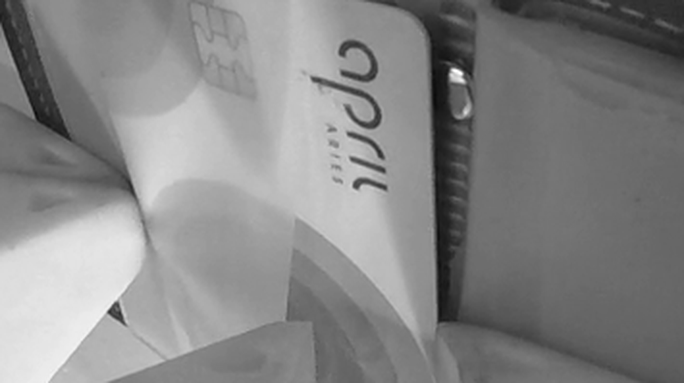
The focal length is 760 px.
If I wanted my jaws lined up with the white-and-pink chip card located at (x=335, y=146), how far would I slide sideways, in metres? left by 0.005m
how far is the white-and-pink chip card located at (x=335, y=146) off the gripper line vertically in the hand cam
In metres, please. up by 0.029m
